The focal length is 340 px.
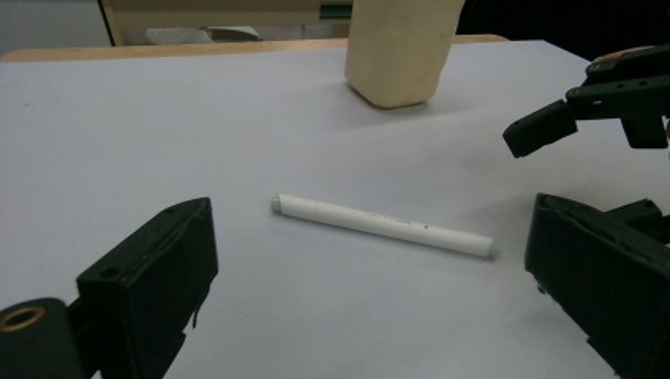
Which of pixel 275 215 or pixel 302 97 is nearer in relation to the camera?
pixel 275 215

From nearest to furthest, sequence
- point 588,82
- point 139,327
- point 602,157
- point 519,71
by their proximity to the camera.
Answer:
point 139,327, point 588,82, point 602,157, point 519,71

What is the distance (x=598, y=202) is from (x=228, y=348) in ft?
0.964

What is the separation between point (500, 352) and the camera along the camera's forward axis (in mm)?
172

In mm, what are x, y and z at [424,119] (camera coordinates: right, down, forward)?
(90, -71, 347)

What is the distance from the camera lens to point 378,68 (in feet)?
1.053

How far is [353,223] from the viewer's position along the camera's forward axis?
0.218 meters

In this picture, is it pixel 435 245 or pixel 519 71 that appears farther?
pixel 519 71

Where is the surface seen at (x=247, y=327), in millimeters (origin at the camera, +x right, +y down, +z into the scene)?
(-43, 67, 167)

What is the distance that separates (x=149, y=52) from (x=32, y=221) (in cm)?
29.1

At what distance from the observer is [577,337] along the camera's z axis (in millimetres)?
183

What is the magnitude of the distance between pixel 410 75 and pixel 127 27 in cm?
130.5

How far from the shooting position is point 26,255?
182mm

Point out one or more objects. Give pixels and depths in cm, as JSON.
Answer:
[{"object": "pen", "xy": [383, 226], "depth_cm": 21.7}, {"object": "cup", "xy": [402, 48], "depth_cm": 30.1}]

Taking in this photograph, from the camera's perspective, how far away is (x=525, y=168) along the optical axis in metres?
0.302

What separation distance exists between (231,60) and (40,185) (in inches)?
9.57

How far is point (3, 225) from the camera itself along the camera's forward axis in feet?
0.638

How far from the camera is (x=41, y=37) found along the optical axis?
110.6 centimetres
